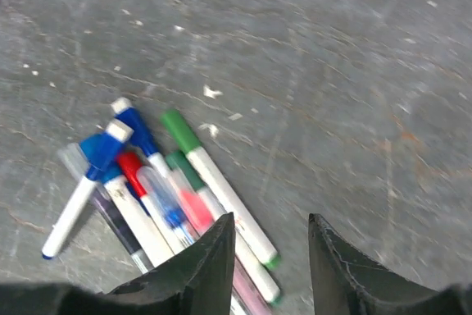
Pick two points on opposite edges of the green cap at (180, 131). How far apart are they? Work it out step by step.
True span ≈ 3.1 cm
Endpoints: (166, 111), (193, 149)
Span in the image = √((193 − 166)² + (149 − 111)²) = 47 px
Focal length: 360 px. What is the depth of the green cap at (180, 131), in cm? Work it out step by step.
Depth = focal length × true span ÷ span in the image = 360 × 3.1 ÷ 47 = 23.7 cm
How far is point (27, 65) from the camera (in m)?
0.233
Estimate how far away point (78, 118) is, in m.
0.236
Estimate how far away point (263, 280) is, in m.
0.242
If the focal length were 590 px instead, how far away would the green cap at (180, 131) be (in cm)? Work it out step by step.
Depth = focal length × true span ÷ span in the image = 590 × 3.1 ÷ 47 = 38.9 cm
